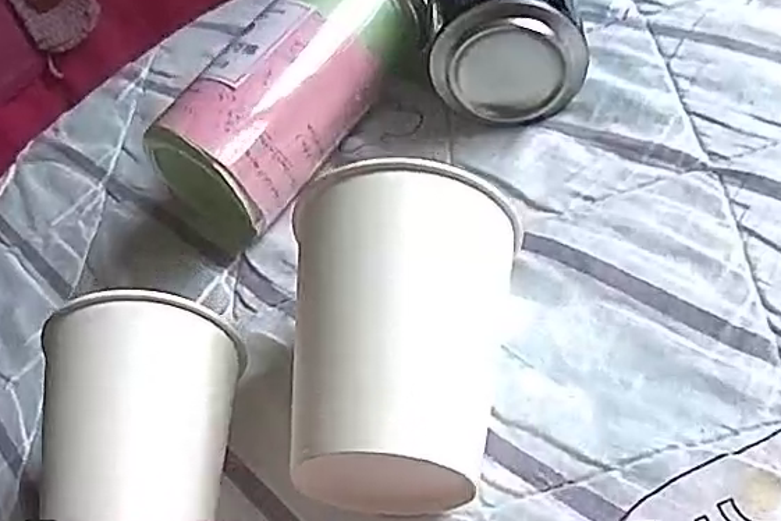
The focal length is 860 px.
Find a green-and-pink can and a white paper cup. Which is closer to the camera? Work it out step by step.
Green-and-pink can: at (256, 124), depth ≈ 34.0 cm
White paper cup: at (404, 244), depth ≈ 23.6 cm
Compare the depths: 23.6 < 34.0
Answer: white paper cup
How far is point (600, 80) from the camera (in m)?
0.338
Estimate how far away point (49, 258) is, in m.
0.438
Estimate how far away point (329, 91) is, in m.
0.355
